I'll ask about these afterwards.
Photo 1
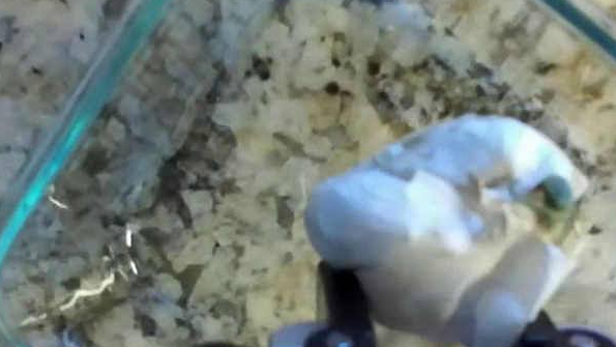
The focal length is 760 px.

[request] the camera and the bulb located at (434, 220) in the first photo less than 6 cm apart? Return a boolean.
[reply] False
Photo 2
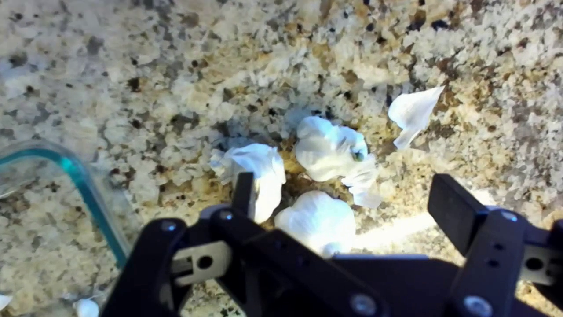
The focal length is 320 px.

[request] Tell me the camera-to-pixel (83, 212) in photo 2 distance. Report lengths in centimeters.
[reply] 24.9
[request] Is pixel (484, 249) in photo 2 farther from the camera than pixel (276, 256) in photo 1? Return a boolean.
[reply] False
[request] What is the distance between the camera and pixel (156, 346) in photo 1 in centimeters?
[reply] 26.2
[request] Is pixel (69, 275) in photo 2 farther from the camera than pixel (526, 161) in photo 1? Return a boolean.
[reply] True
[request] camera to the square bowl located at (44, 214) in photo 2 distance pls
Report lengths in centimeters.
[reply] 24.7
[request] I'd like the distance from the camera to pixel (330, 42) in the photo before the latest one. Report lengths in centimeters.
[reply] 24.8
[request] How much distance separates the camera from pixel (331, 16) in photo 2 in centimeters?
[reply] 23.3
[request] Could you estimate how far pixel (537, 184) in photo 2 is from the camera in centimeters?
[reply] 26.9
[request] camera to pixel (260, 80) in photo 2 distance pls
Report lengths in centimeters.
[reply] 23.9
